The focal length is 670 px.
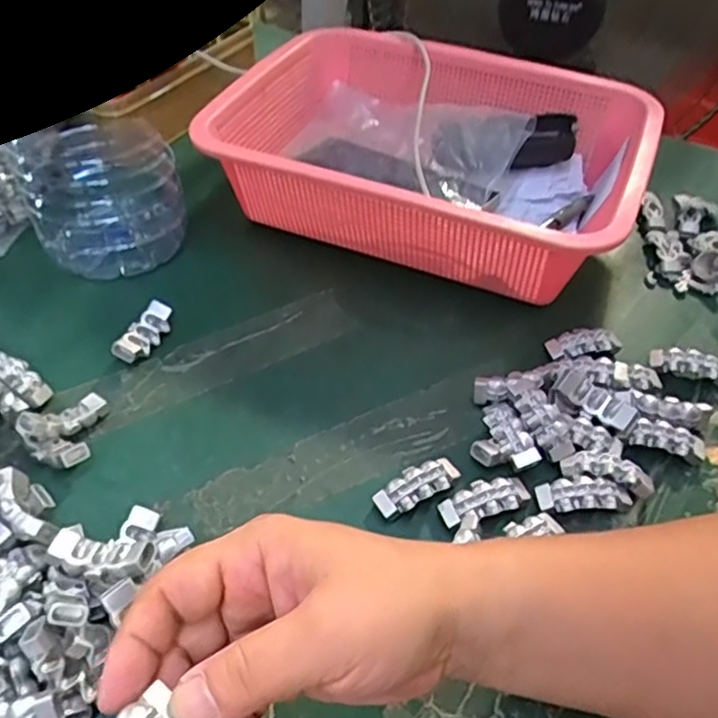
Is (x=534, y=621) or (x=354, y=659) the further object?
(x=534, y=621)

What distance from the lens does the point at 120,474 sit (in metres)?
0.37

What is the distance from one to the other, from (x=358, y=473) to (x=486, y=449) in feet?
0.23

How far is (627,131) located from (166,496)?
1.376 feet

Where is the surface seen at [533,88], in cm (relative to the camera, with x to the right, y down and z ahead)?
(13.9, -21.5, 53.4)

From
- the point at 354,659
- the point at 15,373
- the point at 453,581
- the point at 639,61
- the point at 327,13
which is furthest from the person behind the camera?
the point at 639,61

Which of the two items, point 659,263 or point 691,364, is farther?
point 659,263

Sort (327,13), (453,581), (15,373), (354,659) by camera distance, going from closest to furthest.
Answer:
(354,659) < (453,581) < (15,373) < (327,13)

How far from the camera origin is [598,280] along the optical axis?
0.49 m

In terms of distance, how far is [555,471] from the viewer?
36.5 cm

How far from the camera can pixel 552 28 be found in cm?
62.8

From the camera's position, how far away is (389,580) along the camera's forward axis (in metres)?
0.22

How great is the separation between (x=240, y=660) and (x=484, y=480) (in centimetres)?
18.0

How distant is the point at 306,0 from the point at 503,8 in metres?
0.18

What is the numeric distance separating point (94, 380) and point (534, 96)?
0.40 m

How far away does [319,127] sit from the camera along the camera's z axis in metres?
0.58

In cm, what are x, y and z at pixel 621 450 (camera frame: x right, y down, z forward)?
(14.6, 5.1, 37.4)

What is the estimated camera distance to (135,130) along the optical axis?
0.47m

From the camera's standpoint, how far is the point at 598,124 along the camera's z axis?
0.52 m

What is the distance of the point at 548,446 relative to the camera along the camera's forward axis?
0.37 metres

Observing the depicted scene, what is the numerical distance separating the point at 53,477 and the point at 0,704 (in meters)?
0.12

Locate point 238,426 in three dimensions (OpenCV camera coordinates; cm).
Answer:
(-7.0, 4.0, 39.1)

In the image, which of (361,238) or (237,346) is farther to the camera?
(361,238)
